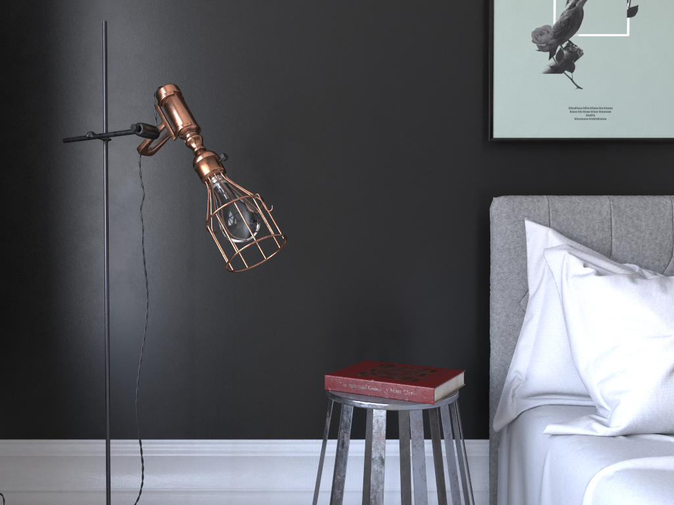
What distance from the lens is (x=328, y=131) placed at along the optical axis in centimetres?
233

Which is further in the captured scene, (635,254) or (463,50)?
(463,50)

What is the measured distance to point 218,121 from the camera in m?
2.33

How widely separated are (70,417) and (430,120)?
1883 mm

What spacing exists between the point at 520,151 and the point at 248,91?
3.65 feet

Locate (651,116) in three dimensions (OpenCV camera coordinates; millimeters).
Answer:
(1232, -580, 2283)

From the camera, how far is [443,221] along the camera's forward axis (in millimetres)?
2342

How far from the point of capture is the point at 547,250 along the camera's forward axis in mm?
2050

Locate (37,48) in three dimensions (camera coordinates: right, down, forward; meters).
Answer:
(-1.20, -0.86, 2.33)

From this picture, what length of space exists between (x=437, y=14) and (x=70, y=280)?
71.4 inches

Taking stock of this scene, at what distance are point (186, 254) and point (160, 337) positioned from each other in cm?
35

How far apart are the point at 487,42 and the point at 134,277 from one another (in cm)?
170

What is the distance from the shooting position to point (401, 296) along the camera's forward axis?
2.35 m

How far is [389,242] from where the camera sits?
7.69ft

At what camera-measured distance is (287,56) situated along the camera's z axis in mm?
2328

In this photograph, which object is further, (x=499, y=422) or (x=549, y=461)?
(x=499, y=422)

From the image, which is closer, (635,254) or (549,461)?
(549,461)

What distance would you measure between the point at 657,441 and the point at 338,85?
165 centimetres

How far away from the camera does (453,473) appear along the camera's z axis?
1.63 metres

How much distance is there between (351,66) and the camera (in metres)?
2.33

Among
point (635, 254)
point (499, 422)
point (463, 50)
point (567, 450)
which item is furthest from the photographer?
point (463, 50)

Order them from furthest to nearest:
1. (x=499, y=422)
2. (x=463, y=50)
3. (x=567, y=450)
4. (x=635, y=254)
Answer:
(x=463, y=50) > (x=635, y=254) > (x=499, y=422) > (x=567, y=450)

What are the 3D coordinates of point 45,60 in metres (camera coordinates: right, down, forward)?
(-1.16, -0.81, 2.33)
